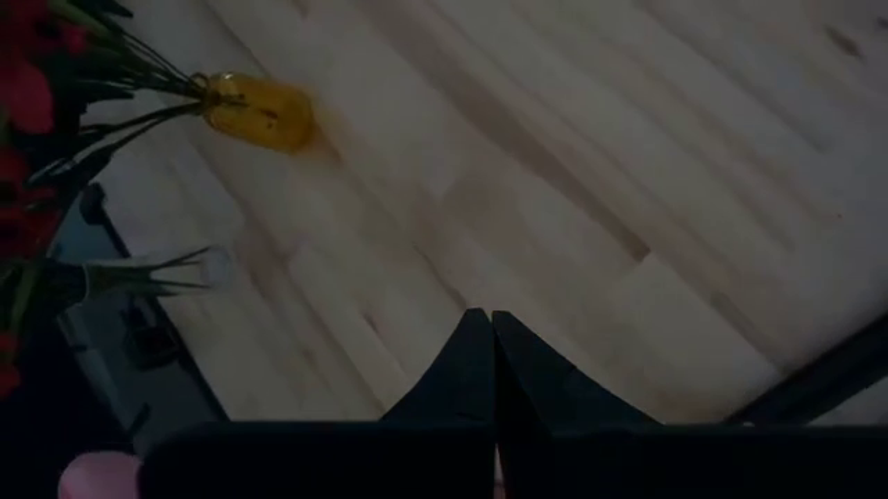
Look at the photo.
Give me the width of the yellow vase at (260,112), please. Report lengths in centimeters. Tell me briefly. The yellow vase at (260,112) measures 5.9 centimeters across.
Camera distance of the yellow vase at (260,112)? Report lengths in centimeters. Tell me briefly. The range from the camera to the yellow vase at (260,112) is 41.1 centimeters.
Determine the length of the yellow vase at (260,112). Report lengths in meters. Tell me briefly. End to end, the yellow vase at (260,112) spans about 0.096 meters.
